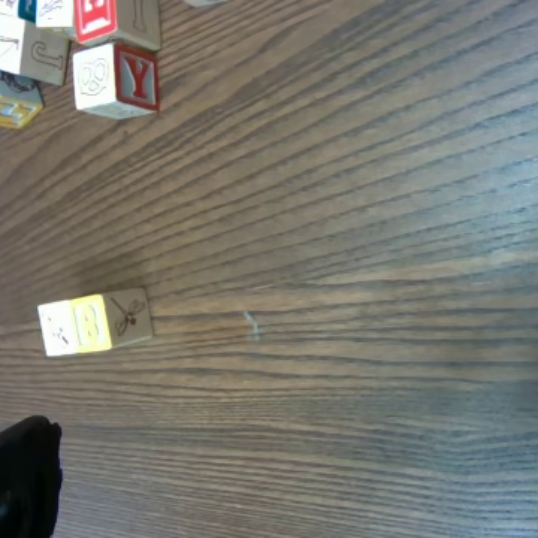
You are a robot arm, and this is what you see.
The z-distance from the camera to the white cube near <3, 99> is 0.289 meters.
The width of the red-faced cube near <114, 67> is 0.042 meters.
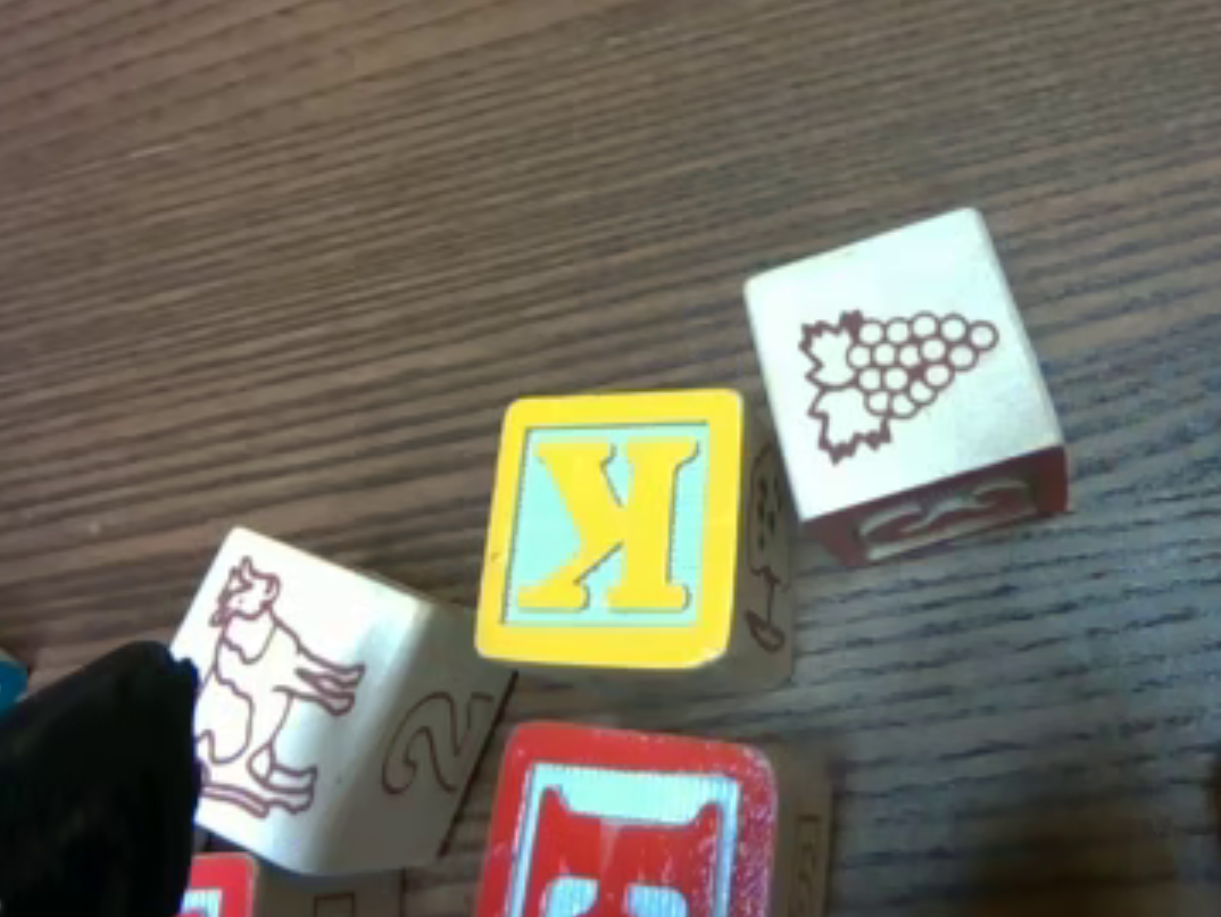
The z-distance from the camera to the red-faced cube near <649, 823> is 0.109 meters.
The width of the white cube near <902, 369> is 0.029 meters.
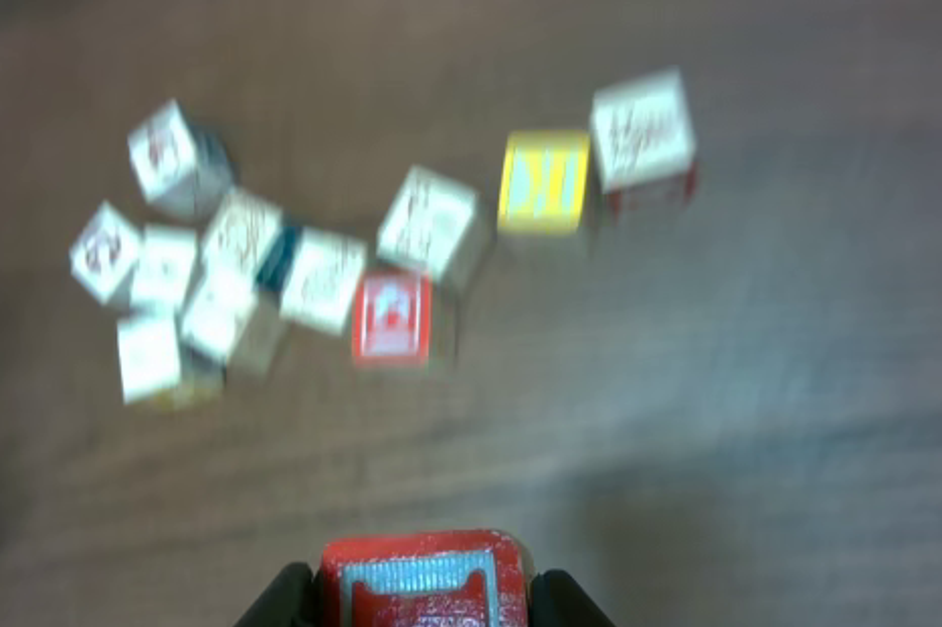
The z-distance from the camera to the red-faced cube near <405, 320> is 0.234 meters.
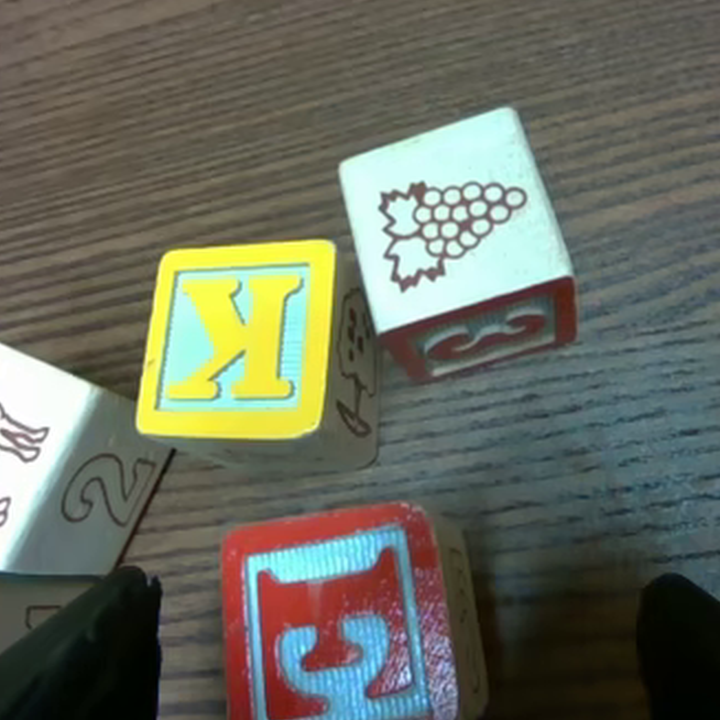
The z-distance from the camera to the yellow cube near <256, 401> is 0.103 meters.
